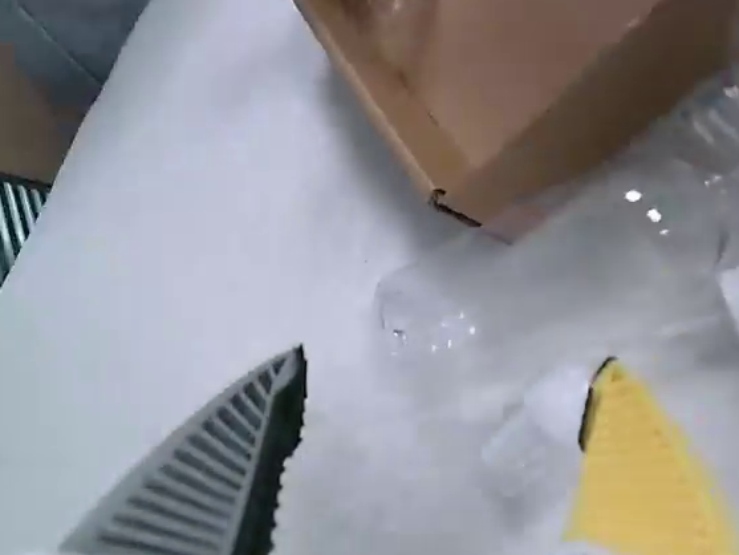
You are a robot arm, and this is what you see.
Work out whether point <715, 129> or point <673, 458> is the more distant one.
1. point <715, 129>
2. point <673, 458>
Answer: 1. point <715, 129>
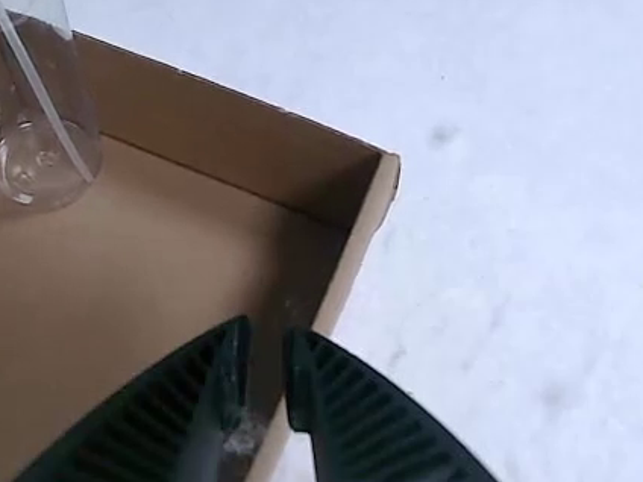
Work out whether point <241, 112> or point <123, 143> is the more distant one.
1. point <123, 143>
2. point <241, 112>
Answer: 1. point <123, 143>
